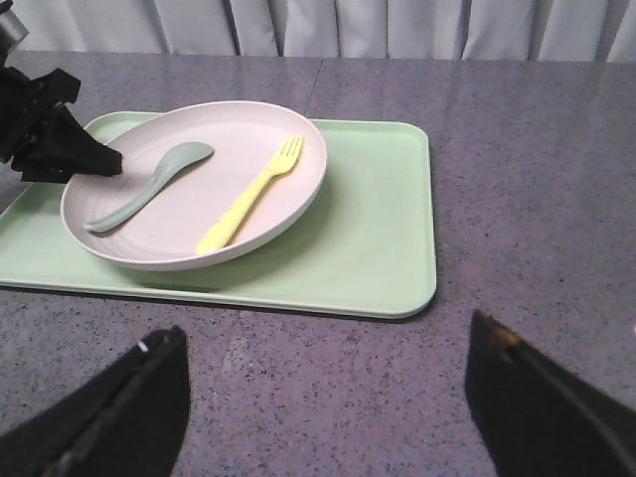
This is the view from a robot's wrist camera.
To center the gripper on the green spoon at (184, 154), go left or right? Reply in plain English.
The answer is left.
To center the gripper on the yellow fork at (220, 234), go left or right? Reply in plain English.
The answer is left.
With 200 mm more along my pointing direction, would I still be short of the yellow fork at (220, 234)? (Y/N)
Y
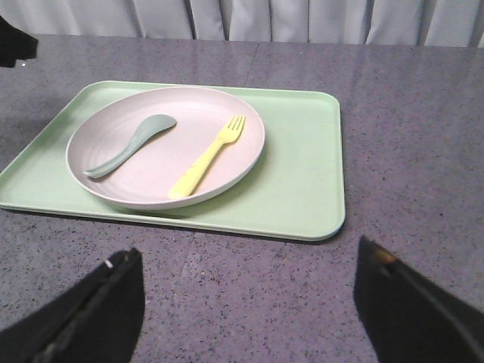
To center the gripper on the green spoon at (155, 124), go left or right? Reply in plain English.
The answer is left.
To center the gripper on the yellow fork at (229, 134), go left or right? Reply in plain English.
The answer is left.
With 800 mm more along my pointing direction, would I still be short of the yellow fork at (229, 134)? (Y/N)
N
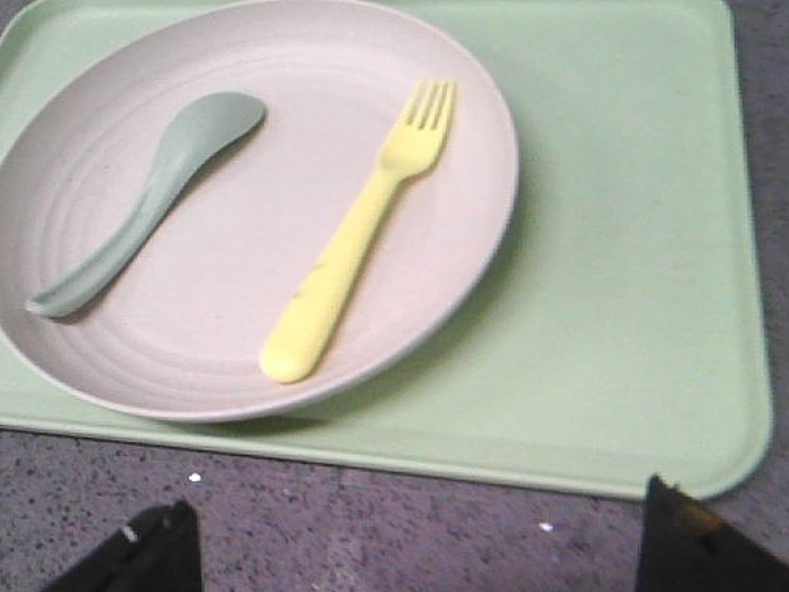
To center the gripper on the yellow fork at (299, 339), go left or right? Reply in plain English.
The answer is left.
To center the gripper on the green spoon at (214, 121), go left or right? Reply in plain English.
The answer is left.
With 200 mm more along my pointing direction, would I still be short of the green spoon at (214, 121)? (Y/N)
Y
